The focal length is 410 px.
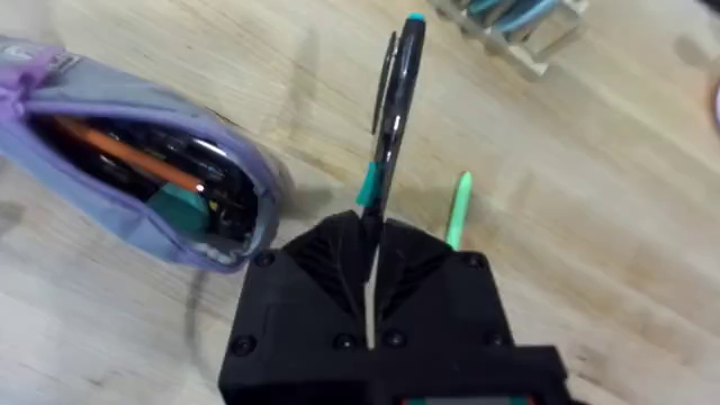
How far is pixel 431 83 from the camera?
1.121ft

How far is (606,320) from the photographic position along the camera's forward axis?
364mm

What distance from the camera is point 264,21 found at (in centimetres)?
32.0

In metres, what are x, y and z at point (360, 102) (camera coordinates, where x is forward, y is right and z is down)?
(0.331, -0.003, -0.075)

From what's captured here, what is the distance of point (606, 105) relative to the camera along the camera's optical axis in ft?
1.21

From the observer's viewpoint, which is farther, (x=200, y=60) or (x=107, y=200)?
(x=200, y=60)

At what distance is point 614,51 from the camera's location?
1.221 feet

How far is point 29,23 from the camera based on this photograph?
293 mm

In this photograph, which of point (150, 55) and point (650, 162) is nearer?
point (150, 55)

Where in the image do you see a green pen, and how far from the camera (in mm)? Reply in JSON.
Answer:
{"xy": [458, 208], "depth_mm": 336}

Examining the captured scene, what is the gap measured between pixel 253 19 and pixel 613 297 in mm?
385

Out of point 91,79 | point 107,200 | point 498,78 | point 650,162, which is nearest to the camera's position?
point 107,200

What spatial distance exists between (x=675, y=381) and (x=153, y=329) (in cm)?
45.0

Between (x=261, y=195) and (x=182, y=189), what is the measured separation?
60 mm

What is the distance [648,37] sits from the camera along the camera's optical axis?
0.38m

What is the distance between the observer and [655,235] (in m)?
0.38

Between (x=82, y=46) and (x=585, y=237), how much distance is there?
430 millimetres

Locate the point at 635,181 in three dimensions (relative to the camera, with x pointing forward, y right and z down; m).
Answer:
(0.372, 0.245, -0.014)
